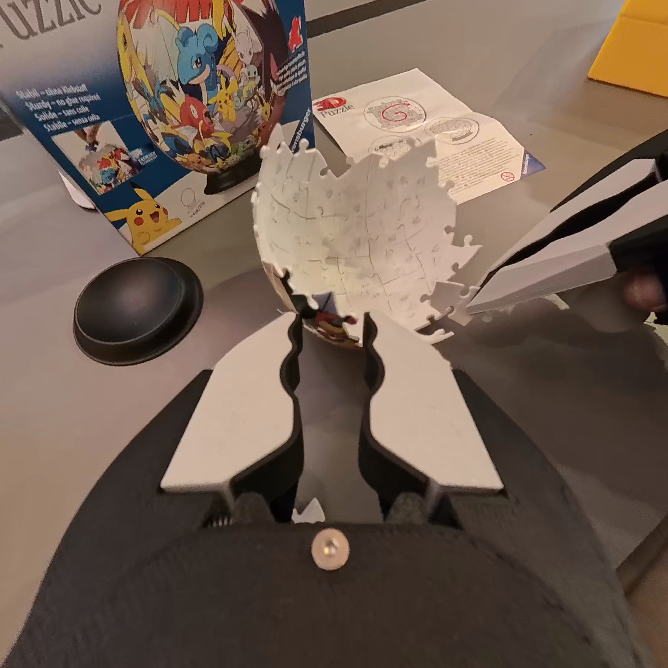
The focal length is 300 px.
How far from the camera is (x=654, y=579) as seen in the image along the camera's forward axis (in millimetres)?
147

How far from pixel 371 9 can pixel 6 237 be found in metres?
0.545

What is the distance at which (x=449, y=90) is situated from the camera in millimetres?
343

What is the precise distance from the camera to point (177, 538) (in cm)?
5.3

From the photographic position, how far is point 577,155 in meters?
0.286

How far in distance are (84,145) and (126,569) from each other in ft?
0.736

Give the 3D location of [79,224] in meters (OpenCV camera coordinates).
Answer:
(-0.222, -0.094, 0.264)

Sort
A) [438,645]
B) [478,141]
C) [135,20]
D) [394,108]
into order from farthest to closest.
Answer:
[394,108] > [478,141] > [135,20] > [438,645]

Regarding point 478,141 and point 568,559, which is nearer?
point 568,559

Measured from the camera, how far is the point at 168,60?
0.181m

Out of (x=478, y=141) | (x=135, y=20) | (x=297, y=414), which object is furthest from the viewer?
(x=478, y=141)

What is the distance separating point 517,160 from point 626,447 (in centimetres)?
25.3

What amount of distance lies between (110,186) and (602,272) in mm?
277

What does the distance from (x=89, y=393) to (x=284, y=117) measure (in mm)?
255

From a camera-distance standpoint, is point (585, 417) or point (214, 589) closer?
point (214, 589)

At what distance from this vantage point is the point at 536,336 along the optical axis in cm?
20.3

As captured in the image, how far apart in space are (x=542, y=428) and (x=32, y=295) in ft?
1.198

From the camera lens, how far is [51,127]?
16.3cm

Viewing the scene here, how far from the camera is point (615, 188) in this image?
146 mm

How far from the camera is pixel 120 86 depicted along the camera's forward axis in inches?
6.78

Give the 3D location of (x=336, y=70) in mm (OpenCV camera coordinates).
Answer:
(2, -317, 371)

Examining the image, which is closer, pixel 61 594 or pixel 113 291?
pixel 61 594

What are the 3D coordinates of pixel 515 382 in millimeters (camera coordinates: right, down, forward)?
(113, 30, 189)
